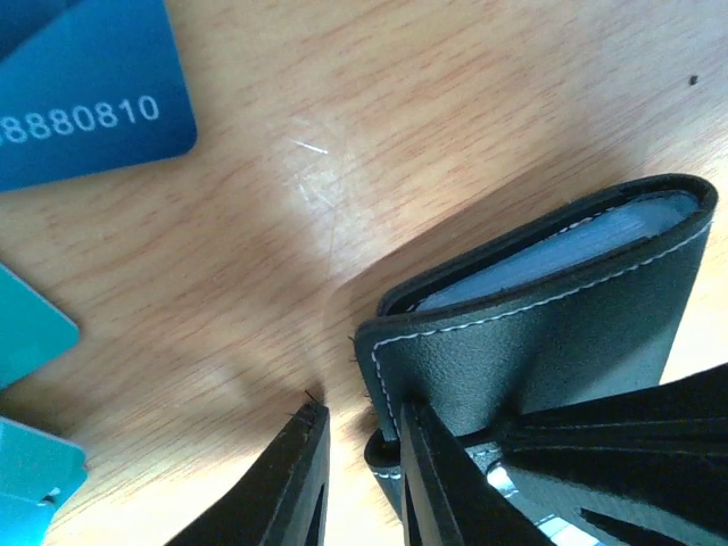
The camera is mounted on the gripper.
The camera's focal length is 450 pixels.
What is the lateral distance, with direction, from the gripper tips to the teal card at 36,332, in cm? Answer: For the fingers to line up with the teal card at 36,332, the hand should shift 4.4 cm to the left.
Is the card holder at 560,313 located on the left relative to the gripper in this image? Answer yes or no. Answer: no
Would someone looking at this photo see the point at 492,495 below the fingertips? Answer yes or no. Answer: Yes.
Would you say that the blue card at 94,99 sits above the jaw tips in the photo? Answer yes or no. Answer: Yes.
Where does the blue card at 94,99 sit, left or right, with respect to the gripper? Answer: The blue card at 94,99 lies to the gripper's left.
